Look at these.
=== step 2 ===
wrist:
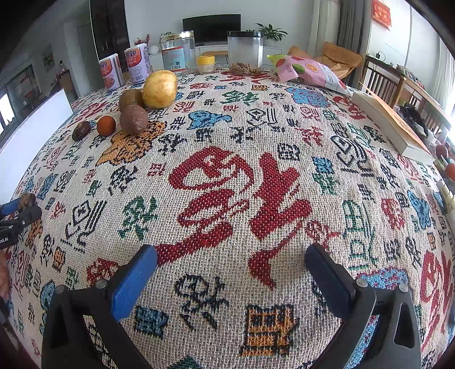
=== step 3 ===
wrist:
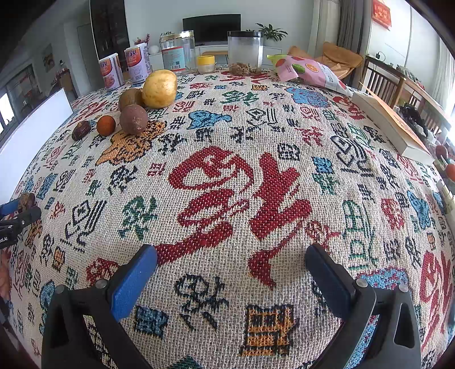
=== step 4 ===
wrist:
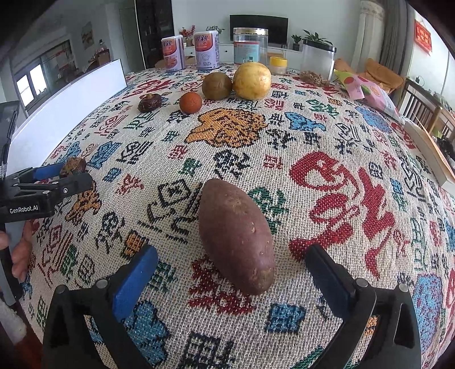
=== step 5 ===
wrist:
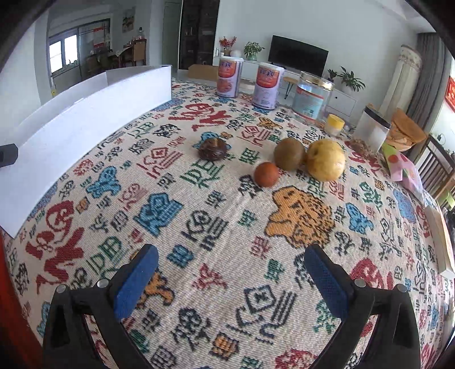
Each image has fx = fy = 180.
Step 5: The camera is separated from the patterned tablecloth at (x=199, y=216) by 0.186 m.
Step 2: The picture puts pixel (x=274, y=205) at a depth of 0.132 m.
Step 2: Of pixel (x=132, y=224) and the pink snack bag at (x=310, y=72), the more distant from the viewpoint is the pink snack bag at (x=310, y=72).
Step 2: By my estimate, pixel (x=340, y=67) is 1.042 m from the camera.
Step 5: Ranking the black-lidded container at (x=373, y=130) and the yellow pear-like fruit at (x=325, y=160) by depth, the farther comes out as the black-lidded container.
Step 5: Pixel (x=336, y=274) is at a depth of 0.069 m.
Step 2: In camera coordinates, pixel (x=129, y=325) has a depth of 0.077 m.
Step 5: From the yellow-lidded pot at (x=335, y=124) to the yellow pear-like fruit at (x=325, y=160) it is 0.225 m.
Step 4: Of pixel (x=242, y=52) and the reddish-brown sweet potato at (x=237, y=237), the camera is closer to the reddish-brown sweet potato at (x=237, y=237).
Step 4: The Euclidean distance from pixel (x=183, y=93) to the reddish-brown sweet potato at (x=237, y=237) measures 0.299 m.
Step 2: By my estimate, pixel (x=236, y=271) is 0.103 m from the camera.
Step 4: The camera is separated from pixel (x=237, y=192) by 0.103 m.
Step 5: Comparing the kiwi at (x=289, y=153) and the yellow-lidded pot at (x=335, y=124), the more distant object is the yellow-lidded pot.
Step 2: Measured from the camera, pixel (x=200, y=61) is 0.333 m away.
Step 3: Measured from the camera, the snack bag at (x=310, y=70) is 0.281 m away.
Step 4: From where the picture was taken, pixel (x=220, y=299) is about 0.092 m away.
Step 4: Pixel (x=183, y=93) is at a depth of 0.277 m.
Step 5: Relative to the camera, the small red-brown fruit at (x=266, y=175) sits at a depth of 0.206 m.
